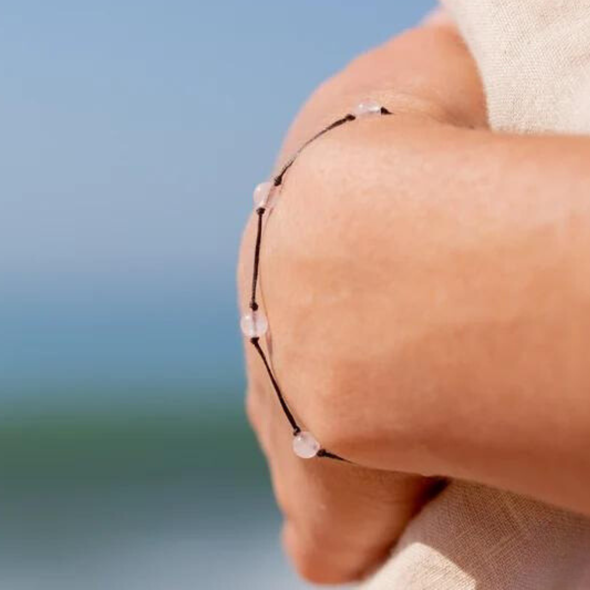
The range from the camera to the bracelet near (255, 316) is 26.4 cm.
